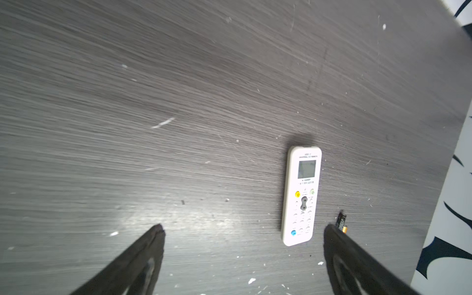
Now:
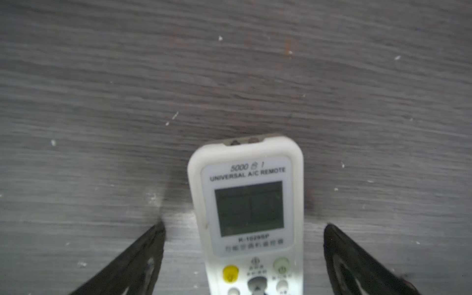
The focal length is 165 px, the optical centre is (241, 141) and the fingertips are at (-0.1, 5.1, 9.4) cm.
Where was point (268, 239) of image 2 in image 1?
[309, 181]
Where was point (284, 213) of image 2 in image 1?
[315, 171]
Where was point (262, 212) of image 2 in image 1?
[309, 171]
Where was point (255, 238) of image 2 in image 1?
[306, 180]
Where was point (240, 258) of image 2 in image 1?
[301, 187]
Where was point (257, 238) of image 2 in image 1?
[306, 180]
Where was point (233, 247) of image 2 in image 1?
[300, 183]
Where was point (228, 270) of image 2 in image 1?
[297, 192]
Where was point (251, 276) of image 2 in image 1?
[303, 196]
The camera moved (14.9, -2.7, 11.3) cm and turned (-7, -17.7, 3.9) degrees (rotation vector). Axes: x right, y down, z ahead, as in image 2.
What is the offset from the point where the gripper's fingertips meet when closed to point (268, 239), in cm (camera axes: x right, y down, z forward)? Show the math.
In image 1: (309, 181)
Lens distortion: small
With the camera's turn undone = (309, 181) rotated by (7, 17.7, -3.9) degrees = (380, 159)
Disparity in x = 380 - 268 = 112 px
Pixels from centre = 380 - 241 = 139 px
Depth = (focal length * move right - pixels from centre * move ahead) / disparity = (165 * 14.9 - 139 * 11.3) / 112 = (2458.5 - 1570.7) / 112 = 887.8 / 112 = 7.9 cm
Right of the camera ~ 1.3 cm
Down from the camera ~ 4.5 cm
Offset = (right, down, depth) - fingertips = (1.3, 4.5, 7.9) - (-0.1, 5.1, 9.4) = (1.4, -0.6, -1.5) cm
Between the fingers? maybe
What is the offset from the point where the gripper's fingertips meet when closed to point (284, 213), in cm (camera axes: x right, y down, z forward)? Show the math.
In image 1: (315, 171)
Lens distortion: small
With the camera's turn undone = (315, 171) rotated by (7, 17.7, -3.9) degrees = (389, 147)
Disparity in x = 389 - 284 = 105 px
Pixels from centre = 389 - 241 = 148 px
Depth = (focal length * move right - pixels from centre * move ahead) / disparity = (165 * 14.9 - 148 * 11.3) / 105 = (2458.5 - 1672.4) / 105 = 786.1 / 105 = 7.5 cm
Right of the camera ~ 1.9 cm
Down from the camera ~ 3.1 cm
Offset = (right, down, depth) - fingertips = (1.9, 3.1, 7.5) - (-0.1, 5.1, 9.4) = (2.0, -2.0, -1.9) cm
Between the fingers? no
